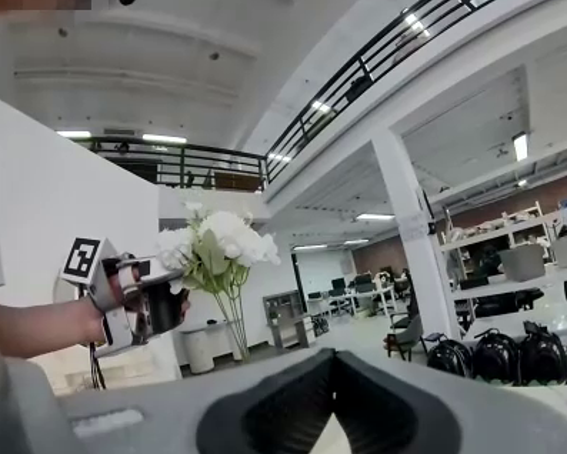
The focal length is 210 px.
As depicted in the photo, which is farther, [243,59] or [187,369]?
[243,59]

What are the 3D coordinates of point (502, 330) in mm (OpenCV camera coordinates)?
(1681, 805, 1037)

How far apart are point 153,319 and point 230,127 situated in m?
6.24

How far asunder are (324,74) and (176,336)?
21.293 ft

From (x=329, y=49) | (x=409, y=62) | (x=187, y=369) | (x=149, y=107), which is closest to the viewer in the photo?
(x=409, y=62)

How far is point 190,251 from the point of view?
0.26 metres

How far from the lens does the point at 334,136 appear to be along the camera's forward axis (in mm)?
2300

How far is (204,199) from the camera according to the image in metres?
3.29

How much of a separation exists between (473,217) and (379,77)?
512.0 cm

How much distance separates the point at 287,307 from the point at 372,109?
4.14 meters

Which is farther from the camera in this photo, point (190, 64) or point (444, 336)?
point (190, 64)

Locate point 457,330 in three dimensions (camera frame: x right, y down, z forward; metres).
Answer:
(1.409, 0.854, 1.289)

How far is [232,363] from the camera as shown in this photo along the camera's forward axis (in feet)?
11.00

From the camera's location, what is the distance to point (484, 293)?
1118 mm

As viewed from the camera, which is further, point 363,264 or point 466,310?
point 363,264

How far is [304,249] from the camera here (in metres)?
5.42

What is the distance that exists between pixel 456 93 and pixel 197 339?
4604 millimetres

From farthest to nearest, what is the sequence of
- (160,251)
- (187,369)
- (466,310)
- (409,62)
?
(187,369) > (466,310) > (409,62) > (160,251)

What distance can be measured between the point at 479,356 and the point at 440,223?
168.22 inches

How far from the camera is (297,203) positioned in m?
3.42

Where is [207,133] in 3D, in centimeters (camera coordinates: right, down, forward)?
(-234.4, -282.1, 638.6)

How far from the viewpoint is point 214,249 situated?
254 millimetres

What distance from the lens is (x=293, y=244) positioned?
5285mm
